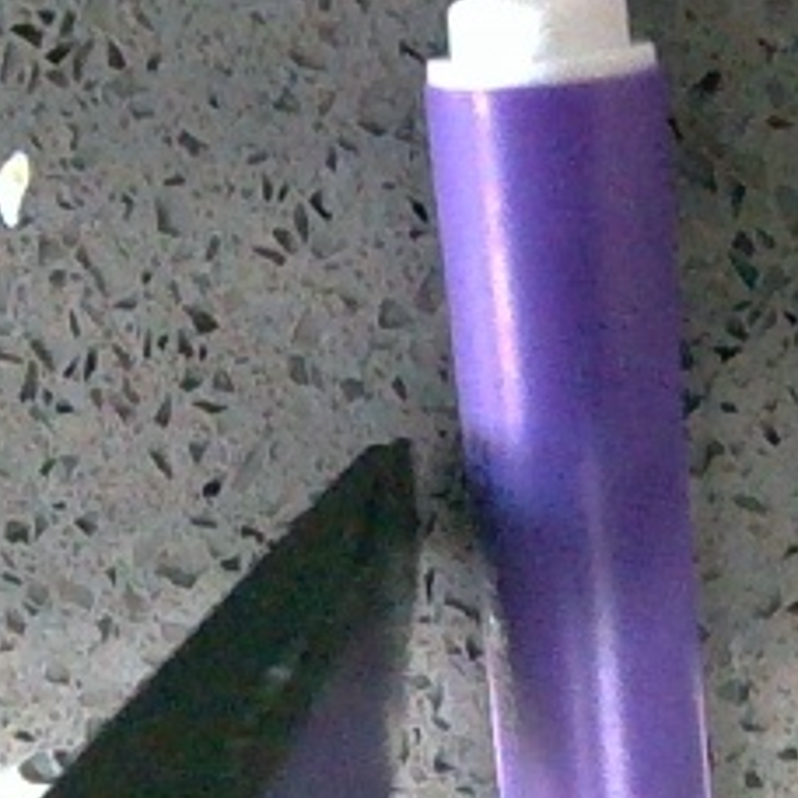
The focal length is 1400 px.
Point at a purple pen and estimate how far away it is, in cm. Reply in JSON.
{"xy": [551, 110], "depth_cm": 8.6}
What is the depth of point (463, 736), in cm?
10.6
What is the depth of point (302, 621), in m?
0.080
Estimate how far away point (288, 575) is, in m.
0.085
